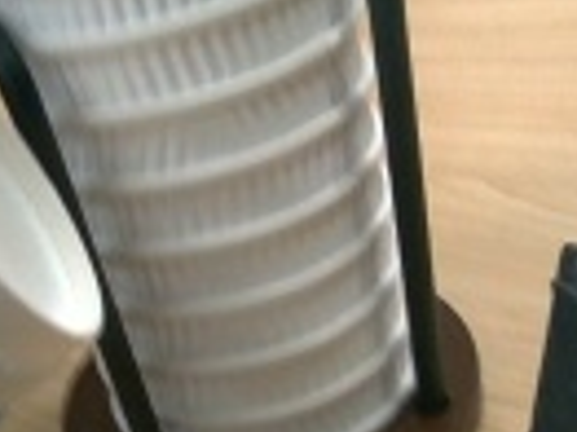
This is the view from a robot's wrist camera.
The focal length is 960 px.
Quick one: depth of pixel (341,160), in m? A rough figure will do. About 0.20 m.
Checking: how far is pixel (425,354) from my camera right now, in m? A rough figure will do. Its depth is about 0.23 m.
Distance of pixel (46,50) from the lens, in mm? 173 mm from the camera.
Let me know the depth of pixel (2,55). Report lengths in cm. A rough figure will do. It's roughly 17 cm from the lens.
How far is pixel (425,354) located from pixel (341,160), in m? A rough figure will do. It comes to 0.05 m.
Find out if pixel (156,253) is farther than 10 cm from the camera Yes.
